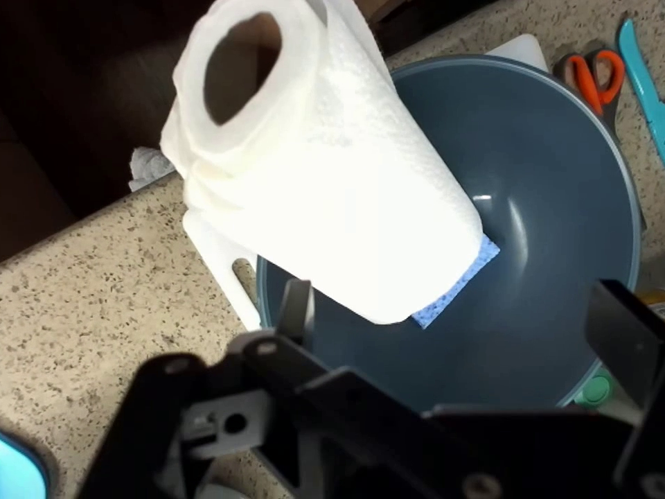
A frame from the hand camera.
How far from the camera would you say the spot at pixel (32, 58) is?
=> 1.114 m
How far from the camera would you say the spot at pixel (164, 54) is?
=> 1.171 m
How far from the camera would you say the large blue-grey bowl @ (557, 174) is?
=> 0.414 m
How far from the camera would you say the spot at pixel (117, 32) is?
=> 1.141 m
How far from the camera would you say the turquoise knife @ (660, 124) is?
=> 0.509 m
